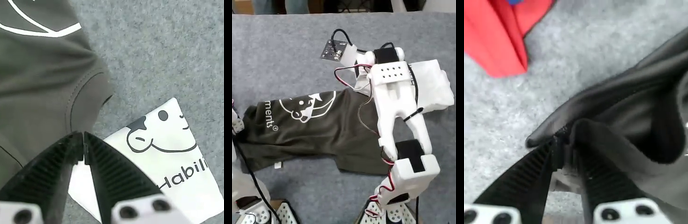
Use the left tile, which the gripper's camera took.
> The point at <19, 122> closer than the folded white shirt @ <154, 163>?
Yes.
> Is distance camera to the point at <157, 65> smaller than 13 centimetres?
No.
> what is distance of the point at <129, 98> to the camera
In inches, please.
I'd estimate 8.6 inches.
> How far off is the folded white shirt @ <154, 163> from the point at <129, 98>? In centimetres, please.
~7.6 centimetres
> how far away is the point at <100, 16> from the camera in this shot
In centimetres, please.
It's about 18.6 centimetres away.
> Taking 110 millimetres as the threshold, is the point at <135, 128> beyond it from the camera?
Yes.
